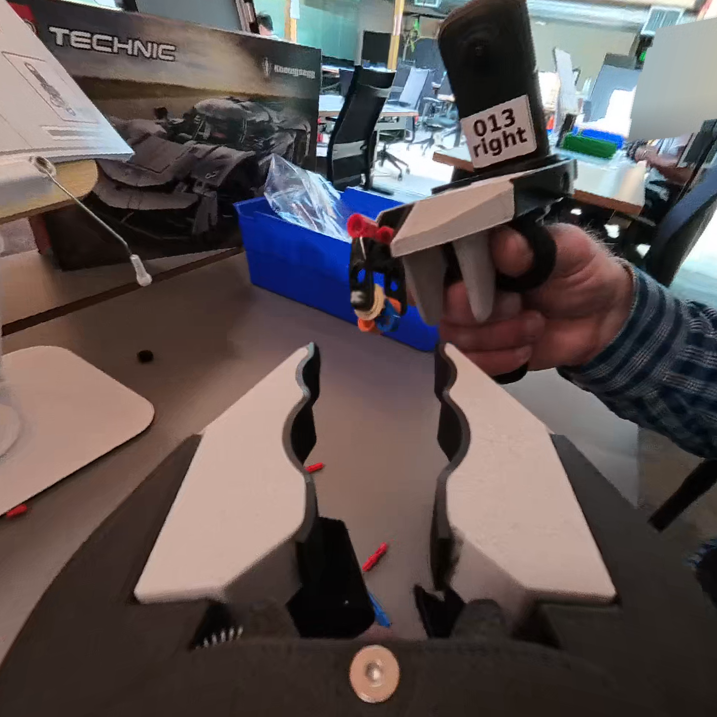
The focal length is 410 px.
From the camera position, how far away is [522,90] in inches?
9.09

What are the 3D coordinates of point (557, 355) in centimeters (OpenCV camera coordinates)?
(12.7, 0.0, 25.4)

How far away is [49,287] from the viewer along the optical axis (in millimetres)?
506

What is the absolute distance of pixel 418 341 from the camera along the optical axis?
0.476 m

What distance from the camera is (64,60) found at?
0.454m

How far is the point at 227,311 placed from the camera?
1.666 ft

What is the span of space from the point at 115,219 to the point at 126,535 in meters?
0.582

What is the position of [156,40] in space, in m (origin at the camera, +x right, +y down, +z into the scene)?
(-0.219, -0.345, 0.493)

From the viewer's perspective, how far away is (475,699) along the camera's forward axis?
43 millimetres

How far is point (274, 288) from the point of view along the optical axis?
0.553 m

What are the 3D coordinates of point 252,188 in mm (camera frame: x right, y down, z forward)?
(-155, -248, 643)

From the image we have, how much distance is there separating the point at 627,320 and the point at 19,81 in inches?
17.11

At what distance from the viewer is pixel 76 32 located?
45.1 centimetres

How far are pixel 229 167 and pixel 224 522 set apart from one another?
62.8 cm

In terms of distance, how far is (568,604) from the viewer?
0.056 meters
